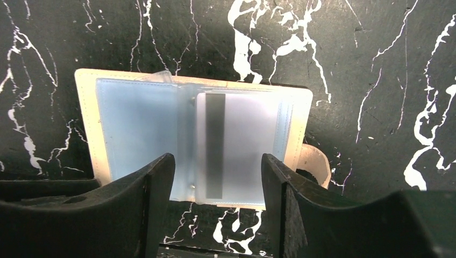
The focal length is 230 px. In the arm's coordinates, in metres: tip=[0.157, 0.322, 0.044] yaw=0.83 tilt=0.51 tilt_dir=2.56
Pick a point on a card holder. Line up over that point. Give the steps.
Card holder: pixel (215, 126)
Spot straight below the gripper: (220, 143)
Error right in the picture ≈ -0.003 m
Error up in the picture ≈ 0.014 m
Picture right, in the arm's axes = (cos(yaw), sin(yaw)) = (cos(0.83), sin(0.83)) = (0.675, 0.738)
Picture up, in the arm's axes = (-sin(yaw), cos(yaw)) = (-0.738, 0.675)
Move = error right × picture right + error up × picture up = -0.003 × (0.675, 0.738) + 0.014 × (-0.738, 0.675) = (-0.012, 0.007) m
Target = tip + move = (0.157, 0.322) + (-0.012, 0.007) = (0.145, 0.329) m
Distance to move = √((-0.012)² + 0.007²) = 0.014 m
Lined up before the move (within 0.02 m)? 0.014 < 0.02, so yes
